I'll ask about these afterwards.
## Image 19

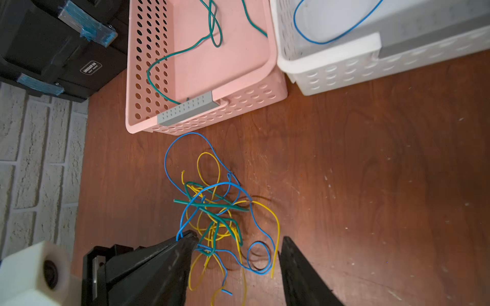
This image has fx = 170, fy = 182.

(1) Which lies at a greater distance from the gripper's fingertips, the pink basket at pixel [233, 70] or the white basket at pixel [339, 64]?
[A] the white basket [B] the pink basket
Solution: [B] the pink basket
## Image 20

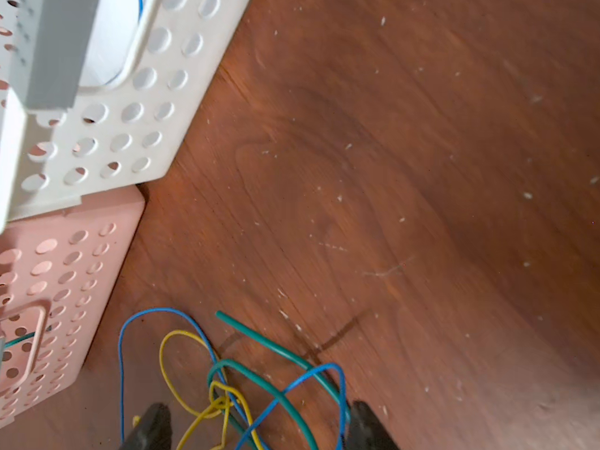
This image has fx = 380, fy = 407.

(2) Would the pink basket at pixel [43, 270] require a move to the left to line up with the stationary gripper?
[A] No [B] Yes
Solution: [A] No
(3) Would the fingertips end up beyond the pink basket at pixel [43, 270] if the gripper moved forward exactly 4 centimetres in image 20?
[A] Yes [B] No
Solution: [B] No
